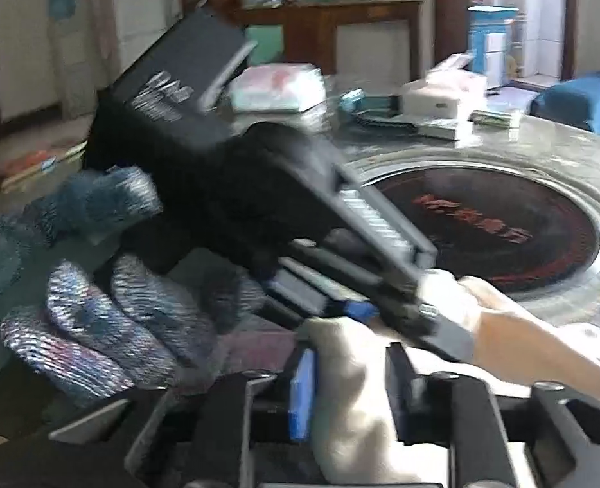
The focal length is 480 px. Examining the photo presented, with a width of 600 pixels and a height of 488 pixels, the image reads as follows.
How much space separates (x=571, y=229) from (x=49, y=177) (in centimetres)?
63.9

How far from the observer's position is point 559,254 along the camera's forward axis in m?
0.332

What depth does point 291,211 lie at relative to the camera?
16.6 cm

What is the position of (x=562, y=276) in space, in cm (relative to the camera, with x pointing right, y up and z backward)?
(18.7, -2.4, -30.7)

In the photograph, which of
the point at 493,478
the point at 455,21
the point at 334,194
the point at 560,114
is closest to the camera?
the point at 493,478

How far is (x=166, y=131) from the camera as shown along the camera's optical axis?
0.520 feet

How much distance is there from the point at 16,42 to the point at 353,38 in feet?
10.836

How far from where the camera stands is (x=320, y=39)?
2.537 metres

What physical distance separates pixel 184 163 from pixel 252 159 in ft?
0.080

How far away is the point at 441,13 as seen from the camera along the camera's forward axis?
232.5cm

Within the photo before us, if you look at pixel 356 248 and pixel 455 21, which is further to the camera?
pixel 455 21

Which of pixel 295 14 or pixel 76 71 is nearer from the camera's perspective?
pixel 295 14

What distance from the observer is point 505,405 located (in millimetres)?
84

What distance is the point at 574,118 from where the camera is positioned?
124.1 cm

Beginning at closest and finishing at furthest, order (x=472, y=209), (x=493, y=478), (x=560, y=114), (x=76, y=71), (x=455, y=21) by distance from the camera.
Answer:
(x=493, y=478) < (x=472, y=209) < (x=560, y=114) < (x=455, y=21) < (x=76, y=71)

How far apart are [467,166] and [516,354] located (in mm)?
321

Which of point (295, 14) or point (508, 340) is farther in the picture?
point (295, 14)

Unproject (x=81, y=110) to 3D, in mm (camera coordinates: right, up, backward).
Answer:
(-2177, 1297, -4262)

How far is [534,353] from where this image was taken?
0.693 feet

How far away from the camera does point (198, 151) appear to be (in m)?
0.161

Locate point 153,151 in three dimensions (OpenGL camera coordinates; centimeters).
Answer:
(-5.2, 3.2, -16.1)

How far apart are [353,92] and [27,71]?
14.672 ft

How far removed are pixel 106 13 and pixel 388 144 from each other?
13.660ft
